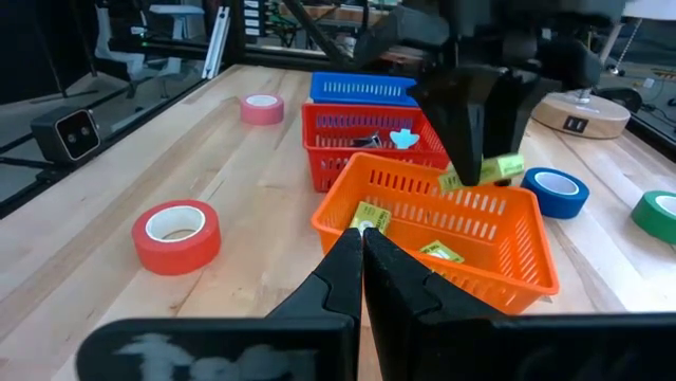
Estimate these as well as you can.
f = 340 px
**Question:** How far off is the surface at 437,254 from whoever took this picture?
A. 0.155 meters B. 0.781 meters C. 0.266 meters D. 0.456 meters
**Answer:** C. 0.266 meters

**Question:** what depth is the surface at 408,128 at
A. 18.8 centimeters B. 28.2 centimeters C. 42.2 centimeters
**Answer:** C. 42.2 centimeters

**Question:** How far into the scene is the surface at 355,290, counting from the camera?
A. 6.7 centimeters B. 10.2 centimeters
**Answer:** A. 6.7 centimeters

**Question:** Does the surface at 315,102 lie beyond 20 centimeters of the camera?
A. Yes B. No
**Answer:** A. Yes

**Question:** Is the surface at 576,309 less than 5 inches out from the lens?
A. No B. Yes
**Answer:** A. No

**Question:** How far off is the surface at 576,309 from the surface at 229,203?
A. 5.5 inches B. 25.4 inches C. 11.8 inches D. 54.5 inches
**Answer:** C. 11.8 inches

